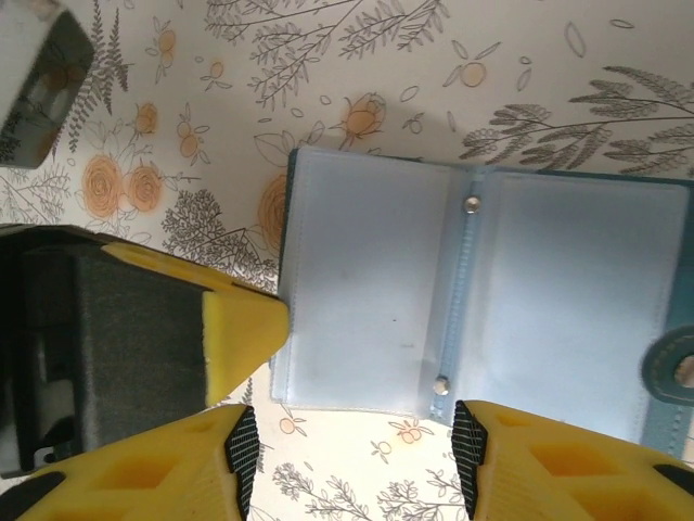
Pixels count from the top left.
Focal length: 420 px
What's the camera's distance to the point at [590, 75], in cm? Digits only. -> 14.3
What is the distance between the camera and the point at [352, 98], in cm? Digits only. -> 18.4
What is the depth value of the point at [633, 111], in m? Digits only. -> 0.138
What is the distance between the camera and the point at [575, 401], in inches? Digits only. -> 5.6
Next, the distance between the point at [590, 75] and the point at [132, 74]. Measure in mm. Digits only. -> 239
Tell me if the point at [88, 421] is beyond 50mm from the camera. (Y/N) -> Y.
